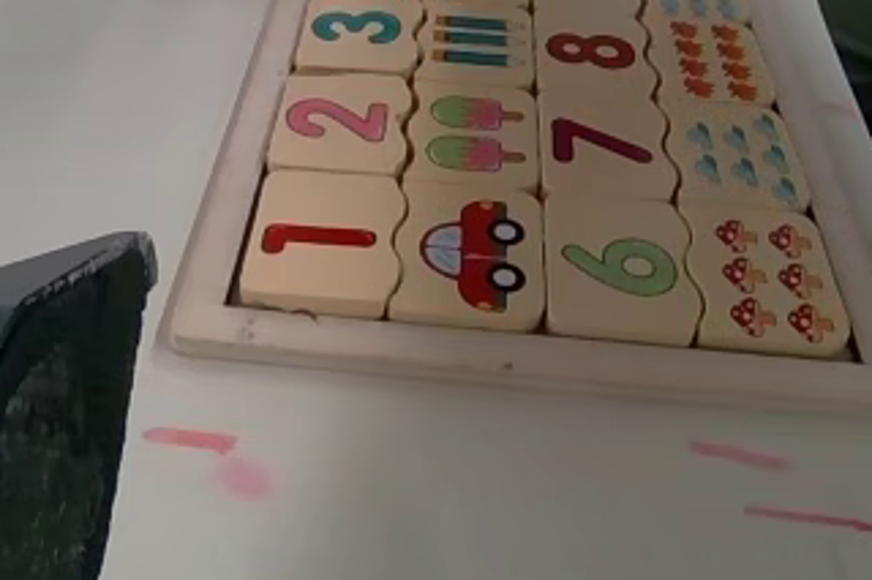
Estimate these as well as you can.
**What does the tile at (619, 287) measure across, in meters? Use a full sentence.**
The true width of the tile at (619, 287) is 0.027 meters.

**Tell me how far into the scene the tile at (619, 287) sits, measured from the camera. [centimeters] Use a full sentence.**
From the viewpoint of this photo, the tile at (619, 287) is 20.1 centimeters away.

